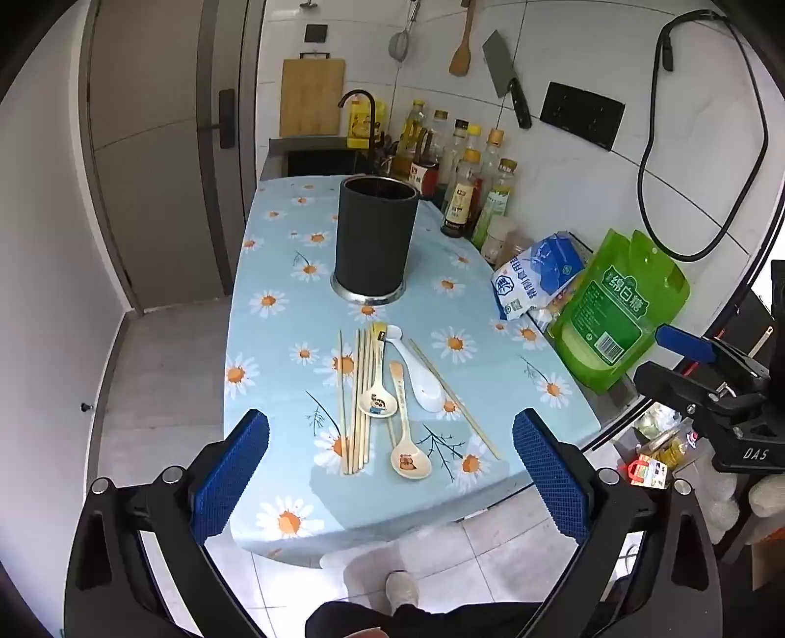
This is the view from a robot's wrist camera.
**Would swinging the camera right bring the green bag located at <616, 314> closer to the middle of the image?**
yes

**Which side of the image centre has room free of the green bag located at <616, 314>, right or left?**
left

